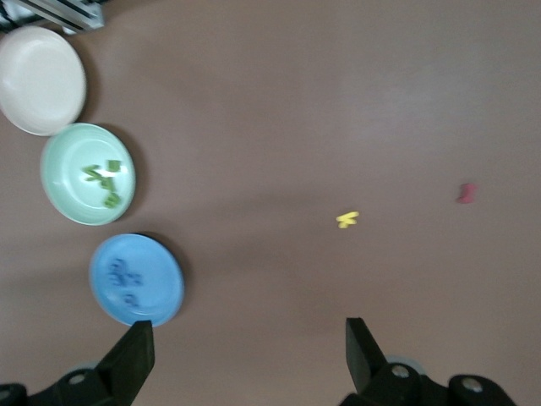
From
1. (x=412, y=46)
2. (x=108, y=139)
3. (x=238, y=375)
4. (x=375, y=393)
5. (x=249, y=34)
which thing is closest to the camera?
(x=375, y=393)

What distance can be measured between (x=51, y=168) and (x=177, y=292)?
352 millimetres

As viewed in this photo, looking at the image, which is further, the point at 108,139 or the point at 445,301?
the point at 108,139

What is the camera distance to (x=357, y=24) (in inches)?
20.85

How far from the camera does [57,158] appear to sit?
0.648 meters

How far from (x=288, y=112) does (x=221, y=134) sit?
0.128 metres

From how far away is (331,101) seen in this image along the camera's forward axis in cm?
55.7

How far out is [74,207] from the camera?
0.662m

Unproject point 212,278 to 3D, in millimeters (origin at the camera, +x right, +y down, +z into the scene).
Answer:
(-119, 148, 652)

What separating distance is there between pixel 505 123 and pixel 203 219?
54.2 cm

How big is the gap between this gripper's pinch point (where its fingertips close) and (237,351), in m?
0.566

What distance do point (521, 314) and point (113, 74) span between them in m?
0.855

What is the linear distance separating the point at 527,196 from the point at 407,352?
1.122 ft

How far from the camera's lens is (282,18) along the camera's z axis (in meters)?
0.548

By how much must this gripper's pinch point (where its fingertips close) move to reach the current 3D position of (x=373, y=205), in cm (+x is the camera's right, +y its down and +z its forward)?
(18.8, -5.7, 41.1)

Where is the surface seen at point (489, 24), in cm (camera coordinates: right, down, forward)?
(33.4, -27.7, 49.7)

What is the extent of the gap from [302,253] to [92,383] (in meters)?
0.524

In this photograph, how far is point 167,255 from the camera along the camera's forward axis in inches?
25.12

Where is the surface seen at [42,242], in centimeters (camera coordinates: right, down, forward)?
(-50.4, 8.3, 71.1)

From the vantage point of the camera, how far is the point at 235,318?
0.658 metres

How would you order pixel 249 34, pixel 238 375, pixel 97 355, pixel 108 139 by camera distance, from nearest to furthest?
1. pixel 249 34
2. pixel 108 139
3. pixel 238 375
4. pixel 97 355

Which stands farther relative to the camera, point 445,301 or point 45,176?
point 45,176

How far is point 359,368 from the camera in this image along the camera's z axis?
12.4 centimetres

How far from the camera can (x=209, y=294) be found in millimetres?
660

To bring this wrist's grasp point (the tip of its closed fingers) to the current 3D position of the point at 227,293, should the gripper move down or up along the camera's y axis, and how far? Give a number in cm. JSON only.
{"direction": "down", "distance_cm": 11.7}

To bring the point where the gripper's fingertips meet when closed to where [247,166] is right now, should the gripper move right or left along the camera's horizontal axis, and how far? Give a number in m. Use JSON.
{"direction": "left", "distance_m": 0.035}
